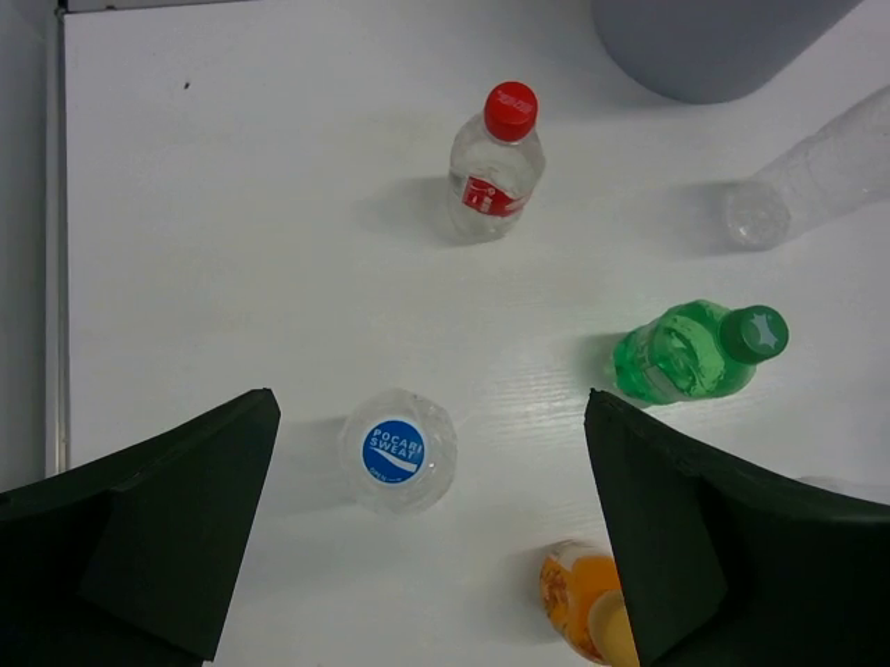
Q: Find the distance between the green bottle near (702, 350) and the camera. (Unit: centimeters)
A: 32.1 cm.
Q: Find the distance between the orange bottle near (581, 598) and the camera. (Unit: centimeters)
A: 33.2 cm.
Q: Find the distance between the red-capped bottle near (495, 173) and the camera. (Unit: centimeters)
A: 34.6 cm.
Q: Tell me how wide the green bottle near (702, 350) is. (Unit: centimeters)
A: 5.9 cm.
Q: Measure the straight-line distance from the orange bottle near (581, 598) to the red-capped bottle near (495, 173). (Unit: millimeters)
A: 270 mm.
